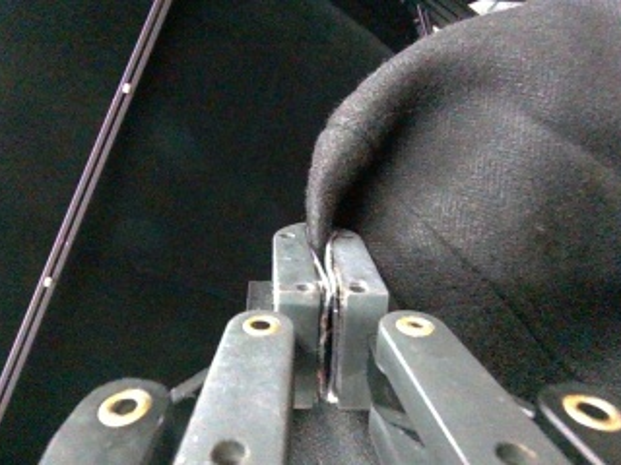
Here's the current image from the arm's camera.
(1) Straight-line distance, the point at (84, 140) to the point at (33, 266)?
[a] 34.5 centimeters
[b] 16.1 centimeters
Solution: [a] 34.5 centimeters
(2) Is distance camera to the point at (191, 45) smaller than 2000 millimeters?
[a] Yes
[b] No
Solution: [a] Yes
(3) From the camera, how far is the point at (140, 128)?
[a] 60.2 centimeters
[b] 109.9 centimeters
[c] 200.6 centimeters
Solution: [b] 109.9 centimeters
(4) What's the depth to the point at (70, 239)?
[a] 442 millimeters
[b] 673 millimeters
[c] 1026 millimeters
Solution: [c] 1026 millimeters
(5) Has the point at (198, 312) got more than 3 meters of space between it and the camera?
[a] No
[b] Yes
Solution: [a] No
